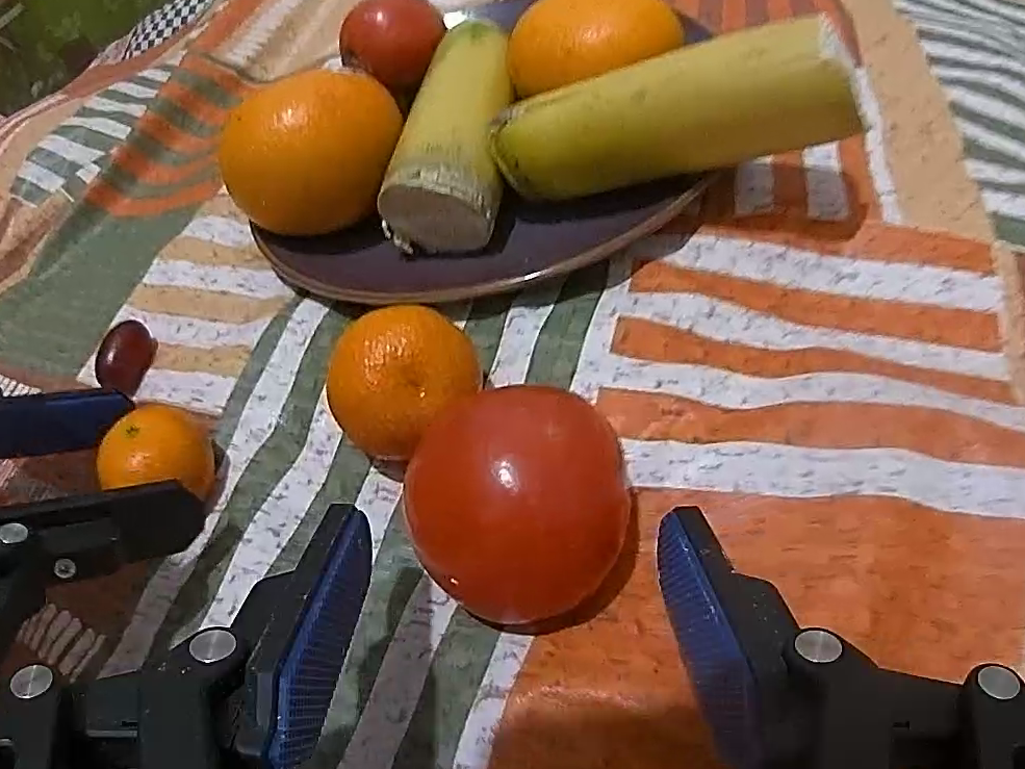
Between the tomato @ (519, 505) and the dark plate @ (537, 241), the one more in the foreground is the tomato.
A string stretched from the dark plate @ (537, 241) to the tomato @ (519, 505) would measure 4.0 in.
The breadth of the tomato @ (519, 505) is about 1.6 in.
